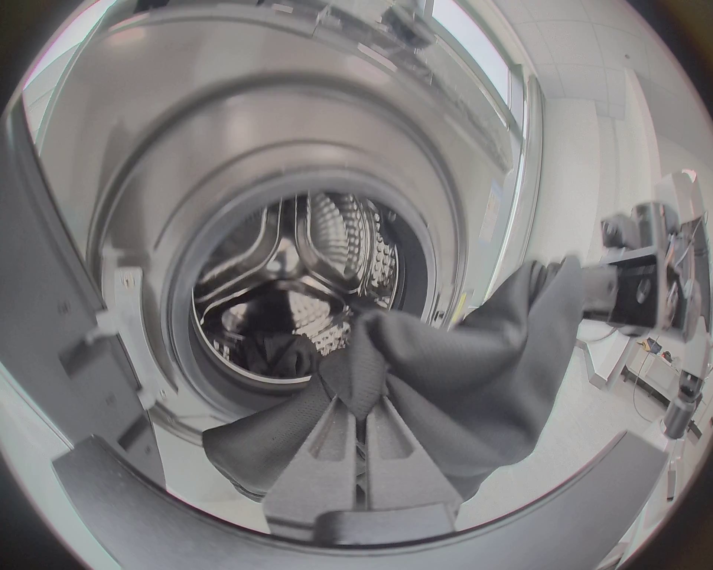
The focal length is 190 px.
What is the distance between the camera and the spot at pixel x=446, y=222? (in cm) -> It's about 23.6 centimeters away.
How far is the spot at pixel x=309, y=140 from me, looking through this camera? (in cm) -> Somewhere near 12.4 centimeters.
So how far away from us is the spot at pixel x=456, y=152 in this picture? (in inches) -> About 7.4 inches.
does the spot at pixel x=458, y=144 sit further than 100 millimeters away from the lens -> yes
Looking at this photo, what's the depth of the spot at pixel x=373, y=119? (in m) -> About 0.138 meters from the camera.
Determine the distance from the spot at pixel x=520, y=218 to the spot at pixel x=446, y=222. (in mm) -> Around 2146 millimeters.
